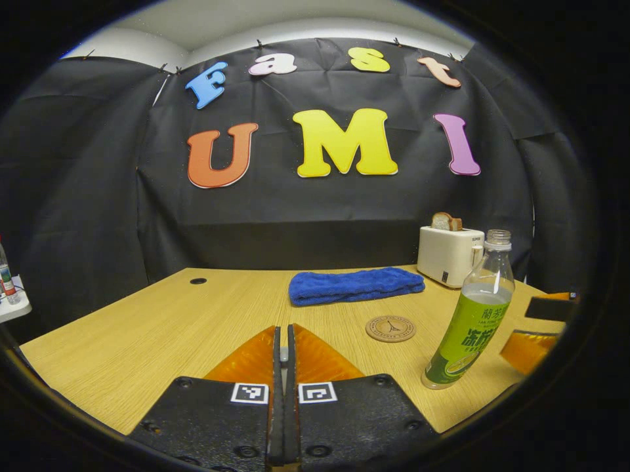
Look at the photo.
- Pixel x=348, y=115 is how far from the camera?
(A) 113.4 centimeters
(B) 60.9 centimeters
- B
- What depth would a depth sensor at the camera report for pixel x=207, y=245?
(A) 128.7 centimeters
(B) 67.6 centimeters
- B
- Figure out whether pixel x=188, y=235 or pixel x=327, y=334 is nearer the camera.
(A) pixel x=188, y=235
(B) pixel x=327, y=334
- B
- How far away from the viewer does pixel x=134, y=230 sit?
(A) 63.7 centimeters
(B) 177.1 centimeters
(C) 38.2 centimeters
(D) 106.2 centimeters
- A
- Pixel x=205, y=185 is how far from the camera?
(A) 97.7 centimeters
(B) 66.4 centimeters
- B
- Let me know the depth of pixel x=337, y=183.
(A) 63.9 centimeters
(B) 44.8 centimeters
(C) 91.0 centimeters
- A
